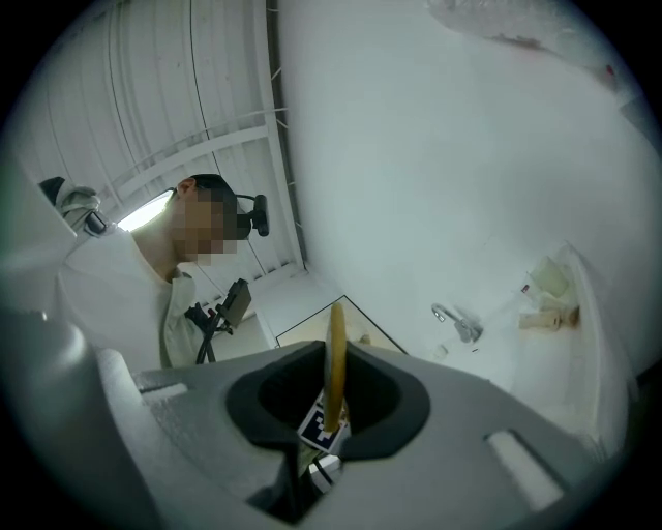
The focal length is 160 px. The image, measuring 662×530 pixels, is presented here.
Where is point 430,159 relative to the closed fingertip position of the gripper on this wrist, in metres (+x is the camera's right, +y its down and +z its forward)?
(0.360, -0.420, 0.335)

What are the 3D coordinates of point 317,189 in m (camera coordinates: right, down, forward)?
(-0.123, -0.600, 1.211)

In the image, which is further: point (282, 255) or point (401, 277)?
point (282, 255)

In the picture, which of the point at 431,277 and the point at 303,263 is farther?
the point at 303,263

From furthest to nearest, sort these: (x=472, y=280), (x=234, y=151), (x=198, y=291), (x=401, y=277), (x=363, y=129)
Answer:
(x=198, y=291)
(x=234, y=151)
(x=401, y=277)
(x=363, y=129)
(x=472, y=280)

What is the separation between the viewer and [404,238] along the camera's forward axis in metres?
0.719

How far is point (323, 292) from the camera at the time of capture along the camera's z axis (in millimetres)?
2118

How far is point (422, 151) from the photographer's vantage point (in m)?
0.448

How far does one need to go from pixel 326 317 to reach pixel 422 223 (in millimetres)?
1287

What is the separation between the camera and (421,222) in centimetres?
60.2

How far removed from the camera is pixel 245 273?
2.056 meters

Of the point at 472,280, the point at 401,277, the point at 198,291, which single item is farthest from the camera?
the point at 198,291

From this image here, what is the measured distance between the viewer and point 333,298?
6.332ft

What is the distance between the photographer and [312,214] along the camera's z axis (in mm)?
1502

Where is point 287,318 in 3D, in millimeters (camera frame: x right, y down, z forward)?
(-584, 724, 1921)

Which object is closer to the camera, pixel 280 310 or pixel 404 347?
pixel 404 347

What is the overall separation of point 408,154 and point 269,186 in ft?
4.727

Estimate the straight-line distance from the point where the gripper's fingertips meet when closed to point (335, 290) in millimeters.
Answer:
1859

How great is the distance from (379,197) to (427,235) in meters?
0.306

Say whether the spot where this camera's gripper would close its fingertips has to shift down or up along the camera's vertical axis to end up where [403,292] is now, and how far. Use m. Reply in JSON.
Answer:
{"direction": "down", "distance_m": 0.128}

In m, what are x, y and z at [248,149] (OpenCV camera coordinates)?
(-0.767, -1.044, 1.150)

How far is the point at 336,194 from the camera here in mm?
1024

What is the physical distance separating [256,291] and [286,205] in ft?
4.612

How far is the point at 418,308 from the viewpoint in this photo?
834 mm

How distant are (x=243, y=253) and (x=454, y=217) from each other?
2.095 metres

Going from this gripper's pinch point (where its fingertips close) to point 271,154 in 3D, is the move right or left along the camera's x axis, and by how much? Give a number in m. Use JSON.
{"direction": "left", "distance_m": 0.540}

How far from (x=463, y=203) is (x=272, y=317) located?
2.196 meters
